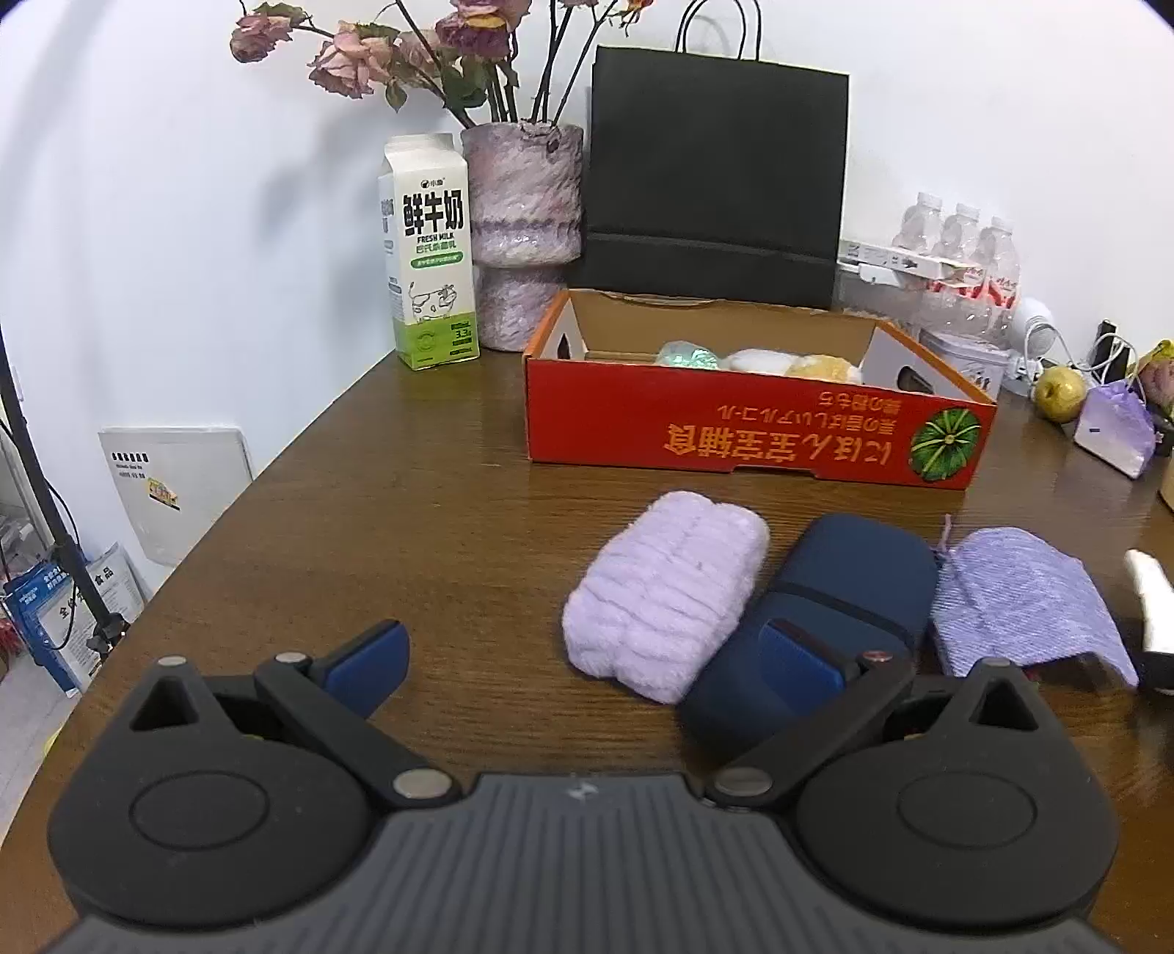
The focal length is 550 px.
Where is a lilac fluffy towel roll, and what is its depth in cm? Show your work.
Pixel: (666, 591)
Edges: (602, 548), (730, 633)
Span in the image = √((730 − 602)² + (633 − 548)²) = 154 px
Actual span ≈ 5.8 cm
Depth = focal length × actual span / span in the image = 550 × 5.8 / 154 = 20.7 cm
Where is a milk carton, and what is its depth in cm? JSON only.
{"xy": [425, 173], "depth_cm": 42.4}
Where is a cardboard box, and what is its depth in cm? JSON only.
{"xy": [915, 425], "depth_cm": 31.3}
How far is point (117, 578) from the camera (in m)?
0.91
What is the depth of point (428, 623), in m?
0.23
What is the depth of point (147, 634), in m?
0.21
